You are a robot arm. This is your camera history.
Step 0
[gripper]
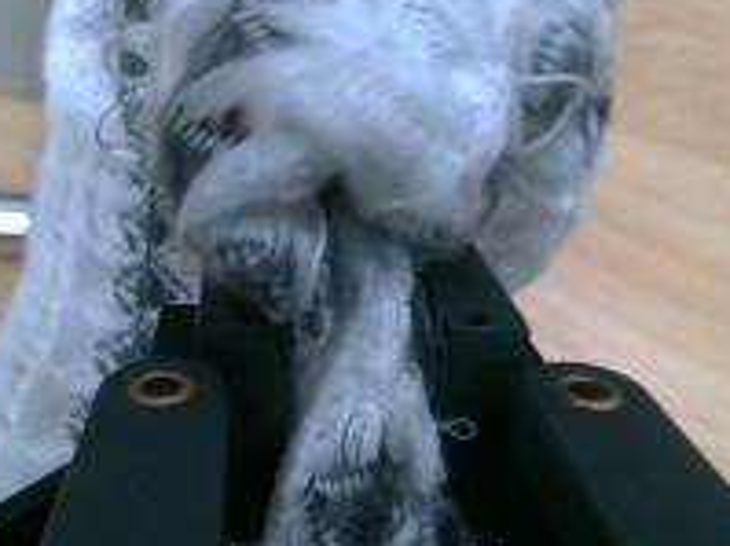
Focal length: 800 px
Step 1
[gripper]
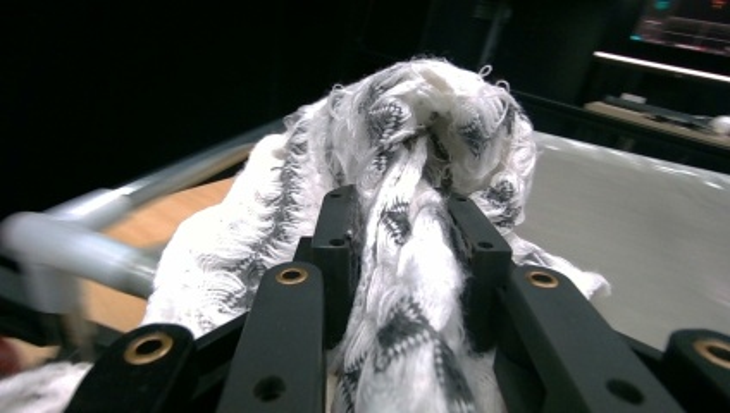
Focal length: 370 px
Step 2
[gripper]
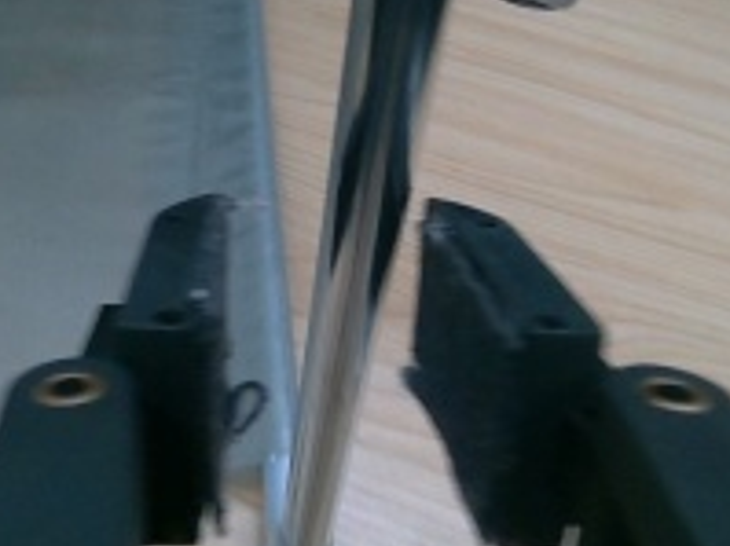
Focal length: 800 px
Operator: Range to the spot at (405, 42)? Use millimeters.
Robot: 73
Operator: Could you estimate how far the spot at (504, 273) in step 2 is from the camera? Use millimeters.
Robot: 89
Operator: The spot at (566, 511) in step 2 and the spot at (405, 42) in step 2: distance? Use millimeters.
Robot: 50
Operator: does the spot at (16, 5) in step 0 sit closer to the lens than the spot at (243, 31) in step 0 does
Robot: No
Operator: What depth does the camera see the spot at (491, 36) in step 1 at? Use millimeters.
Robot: 1834
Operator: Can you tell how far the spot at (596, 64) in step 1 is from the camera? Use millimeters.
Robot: 1368
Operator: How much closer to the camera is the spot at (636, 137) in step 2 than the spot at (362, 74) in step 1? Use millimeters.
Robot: 1151
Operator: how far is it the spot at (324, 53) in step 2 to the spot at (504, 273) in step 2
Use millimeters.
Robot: 279
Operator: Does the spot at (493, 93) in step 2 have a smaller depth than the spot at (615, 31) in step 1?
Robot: Yes
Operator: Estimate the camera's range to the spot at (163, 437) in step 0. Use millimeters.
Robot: 67
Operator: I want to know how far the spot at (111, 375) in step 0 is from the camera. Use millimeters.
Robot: 74
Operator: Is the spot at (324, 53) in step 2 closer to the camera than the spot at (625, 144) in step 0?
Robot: No
